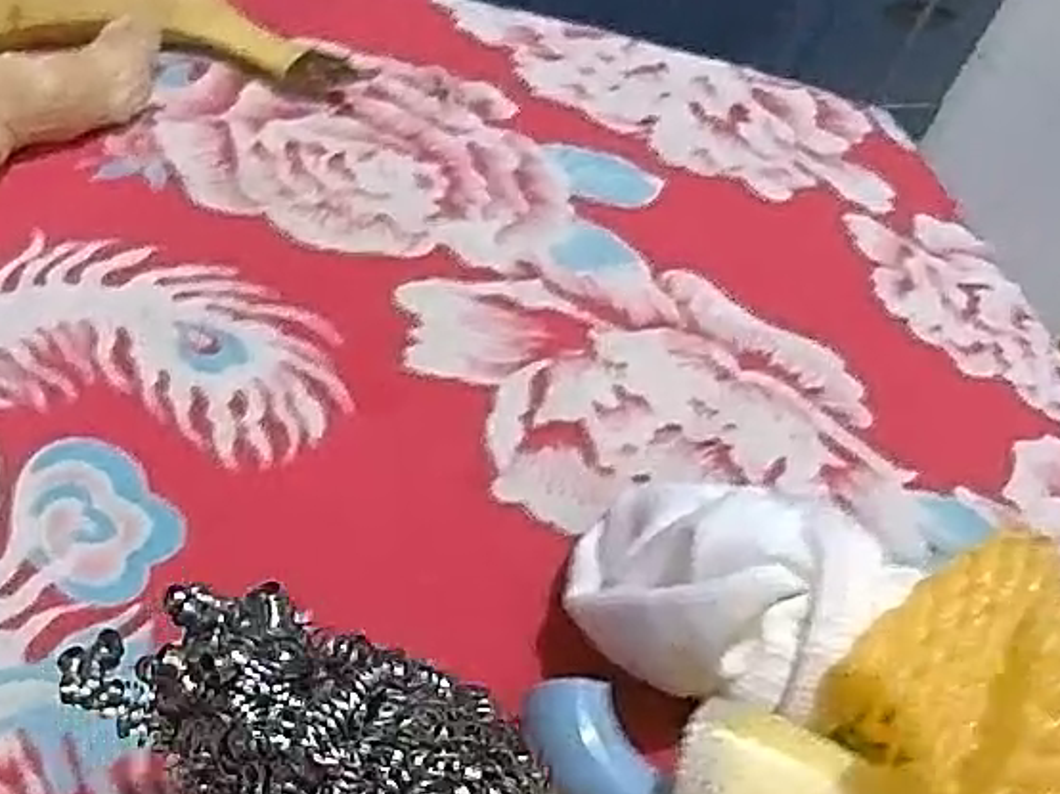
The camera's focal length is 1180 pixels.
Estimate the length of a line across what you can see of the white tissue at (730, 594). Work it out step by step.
Physical span ≈ 5.6 cm
Edge pixels: (572, 559), (867, 625)
Span in pixels = √((867 - 572)² + (625 - 559)²) = 302 px
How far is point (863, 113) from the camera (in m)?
0.454
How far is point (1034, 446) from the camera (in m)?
0.330
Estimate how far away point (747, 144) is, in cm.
39.6
